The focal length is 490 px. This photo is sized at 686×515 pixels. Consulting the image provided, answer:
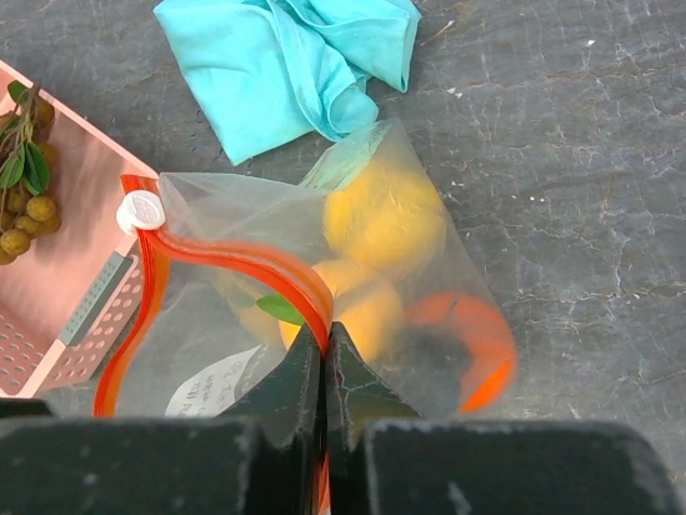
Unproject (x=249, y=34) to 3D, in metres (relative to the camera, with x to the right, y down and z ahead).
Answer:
(-0.073, -0.174, 0.383)

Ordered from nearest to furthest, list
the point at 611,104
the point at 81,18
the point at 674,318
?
the point at 674,318 → the point at 611,104 → the point at 81,18

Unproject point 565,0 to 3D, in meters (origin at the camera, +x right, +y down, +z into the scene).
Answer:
(0.178, -0.206, 0.399)

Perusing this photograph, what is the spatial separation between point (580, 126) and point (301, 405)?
0.376 metres

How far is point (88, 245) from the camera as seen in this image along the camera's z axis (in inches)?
17.83

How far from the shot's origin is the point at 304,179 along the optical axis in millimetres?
415

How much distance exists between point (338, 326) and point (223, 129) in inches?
12.21

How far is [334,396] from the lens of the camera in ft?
0.295

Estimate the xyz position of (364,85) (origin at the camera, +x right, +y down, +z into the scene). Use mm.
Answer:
(17, -143, 410)

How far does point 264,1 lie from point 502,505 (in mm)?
419

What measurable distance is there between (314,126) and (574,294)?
0.234 meters

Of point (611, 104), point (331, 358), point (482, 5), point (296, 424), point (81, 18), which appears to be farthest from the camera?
point (81, 18)

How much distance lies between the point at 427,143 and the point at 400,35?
0.084m

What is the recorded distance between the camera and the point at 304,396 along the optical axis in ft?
0.288

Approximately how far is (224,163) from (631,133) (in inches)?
13.04

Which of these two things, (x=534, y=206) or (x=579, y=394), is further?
(x=534, y=206)

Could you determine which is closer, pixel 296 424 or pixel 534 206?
pixel 296 424

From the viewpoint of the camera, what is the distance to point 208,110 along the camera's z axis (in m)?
0.412

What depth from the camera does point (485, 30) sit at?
0.409 metres

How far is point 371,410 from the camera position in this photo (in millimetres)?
82

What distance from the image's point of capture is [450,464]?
0.032 metres

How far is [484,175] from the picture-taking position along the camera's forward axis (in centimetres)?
39.1
